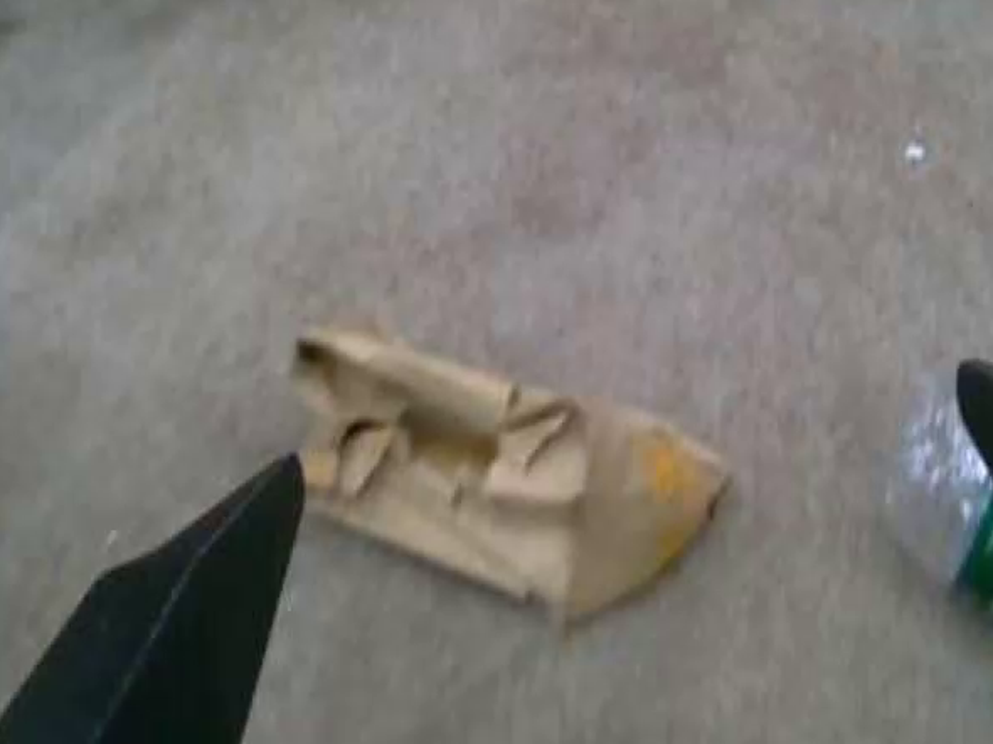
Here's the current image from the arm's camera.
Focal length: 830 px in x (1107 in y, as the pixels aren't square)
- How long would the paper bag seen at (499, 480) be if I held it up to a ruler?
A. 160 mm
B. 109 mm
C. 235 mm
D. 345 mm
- A. 160 mm
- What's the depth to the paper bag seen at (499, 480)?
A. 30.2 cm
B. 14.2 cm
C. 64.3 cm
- A. 30.2 cm
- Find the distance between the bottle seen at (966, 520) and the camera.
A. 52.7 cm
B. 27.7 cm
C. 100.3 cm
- B. 27.7 cm
